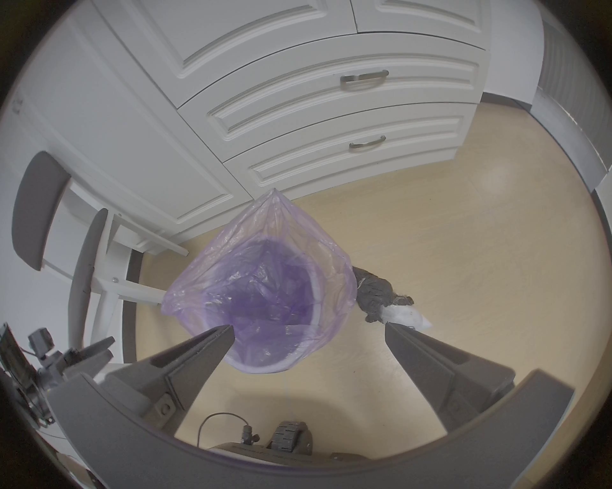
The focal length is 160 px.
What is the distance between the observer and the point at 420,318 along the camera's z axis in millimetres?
294

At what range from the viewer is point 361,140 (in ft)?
1.316

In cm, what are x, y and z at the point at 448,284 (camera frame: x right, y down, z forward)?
(39.2, 10.8, 36.0)

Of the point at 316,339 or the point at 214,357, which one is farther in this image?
the point at 316,339

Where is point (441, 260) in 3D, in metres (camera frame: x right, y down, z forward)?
(0.385, 0.045, 0.388)

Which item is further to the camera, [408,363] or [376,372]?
[376,372]

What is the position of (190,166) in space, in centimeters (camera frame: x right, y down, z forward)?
(-32.3, -22.0, 37.4)

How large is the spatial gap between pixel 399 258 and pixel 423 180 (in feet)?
1.040

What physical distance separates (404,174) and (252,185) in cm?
53.3

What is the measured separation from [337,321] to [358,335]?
0.245 m

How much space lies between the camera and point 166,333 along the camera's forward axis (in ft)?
1.824

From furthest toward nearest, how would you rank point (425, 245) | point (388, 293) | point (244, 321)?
point (425, 245) → point (388, 293) → point (244, 321)

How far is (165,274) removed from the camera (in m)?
0.696

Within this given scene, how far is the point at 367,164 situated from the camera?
0.496 metres

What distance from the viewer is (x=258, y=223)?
0.248 m

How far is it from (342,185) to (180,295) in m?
0.571

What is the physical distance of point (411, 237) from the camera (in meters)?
0.440

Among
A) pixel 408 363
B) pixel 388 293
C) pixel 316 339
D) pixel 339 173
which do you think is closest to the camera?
pixel 408 363

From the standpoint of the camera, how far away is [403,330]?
0.075 metres

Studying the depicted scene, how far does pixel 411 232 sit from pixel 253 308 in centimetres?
47.0

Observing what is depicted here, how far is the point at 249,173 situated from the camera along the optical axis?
453 mm

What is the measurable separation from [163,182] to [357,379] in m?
0.788

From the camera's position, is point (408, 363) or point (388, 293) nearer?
point (408, 363)
